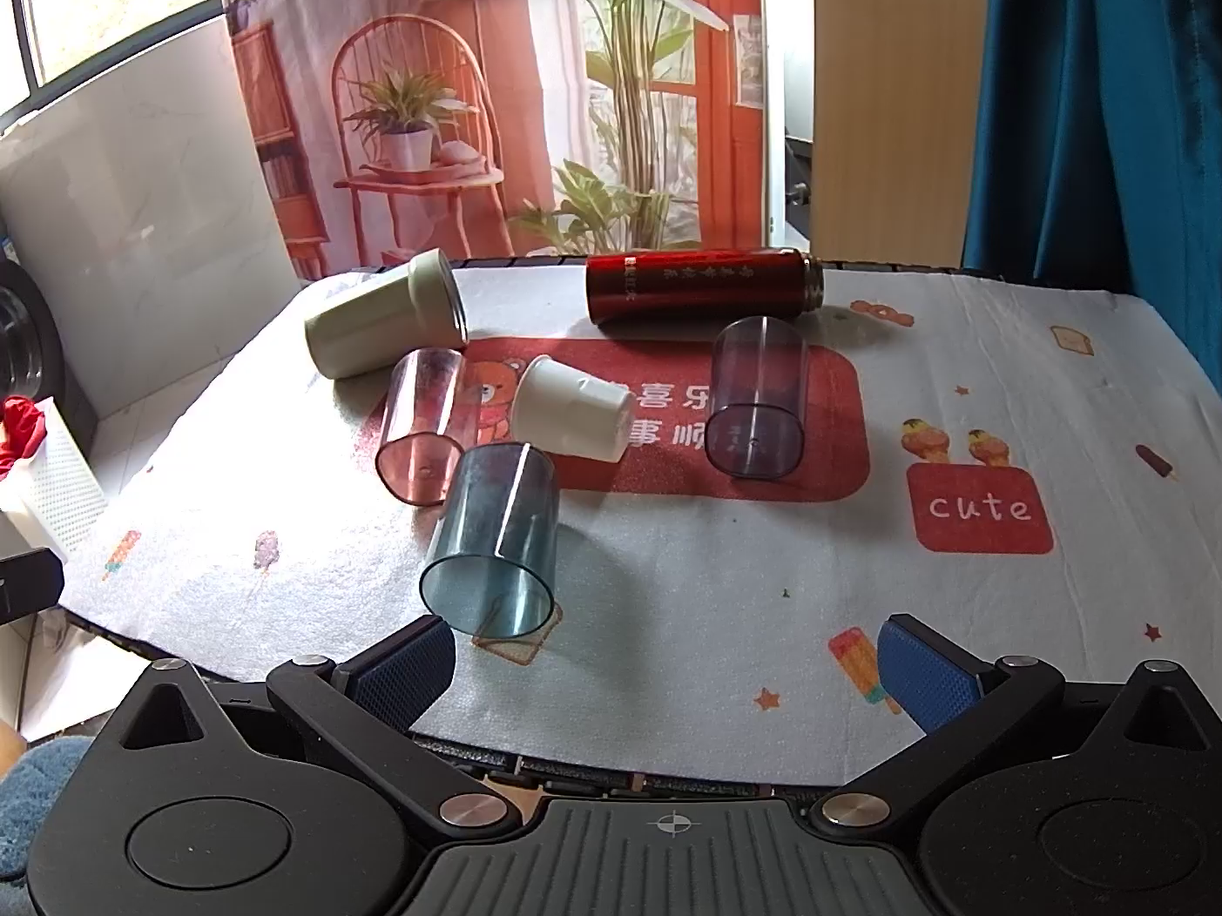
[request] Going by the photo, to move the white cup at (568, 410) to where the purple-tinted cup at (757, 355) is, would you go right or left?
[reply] Right.
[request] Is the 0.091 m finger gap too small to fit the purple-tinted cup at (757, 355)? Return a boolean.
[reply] False
